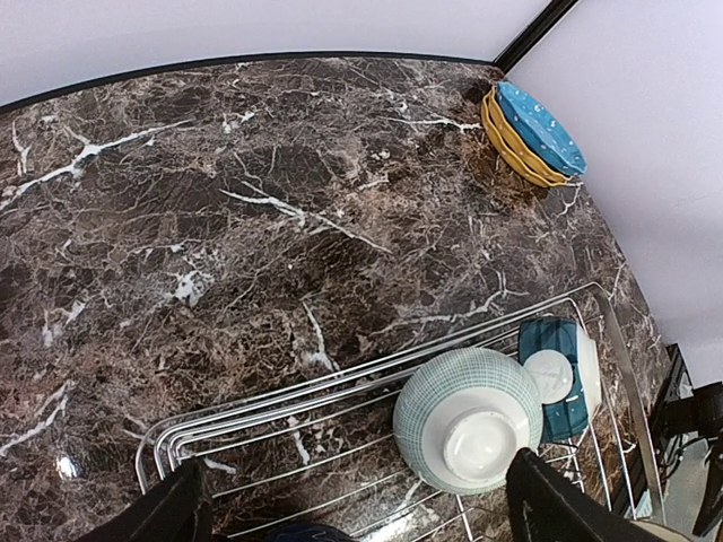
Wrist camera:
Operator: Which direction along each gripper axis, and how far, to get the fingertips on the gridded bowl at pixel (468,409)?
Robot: right: 67 millimeters, then down: 78 millimeters, then forward: 104 millimeters
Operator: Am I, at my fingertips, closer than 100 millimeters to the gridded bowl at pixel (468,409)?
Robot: no
